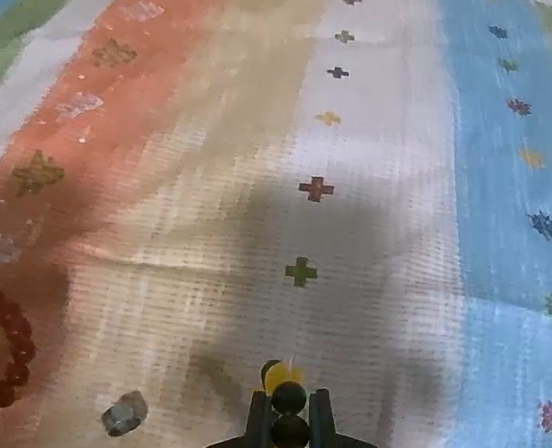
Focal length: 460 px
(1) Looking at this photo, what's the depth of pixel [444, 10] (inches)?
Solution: approx. 15.4 inches
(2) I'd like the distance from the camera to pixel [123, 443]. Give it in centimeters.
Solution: approx. 19.1 centimeters
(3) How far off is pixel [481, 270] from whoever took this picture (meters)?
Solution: approx. 0.231 meters
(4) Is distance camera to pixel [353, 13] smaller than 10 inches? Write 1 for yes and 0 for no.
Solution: 0
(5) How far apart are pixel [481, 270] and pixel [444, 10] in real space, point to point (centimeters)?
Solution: approx. 28.6 centimeters
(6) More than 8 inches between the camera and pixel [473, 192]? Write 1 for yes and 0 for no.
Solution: 1
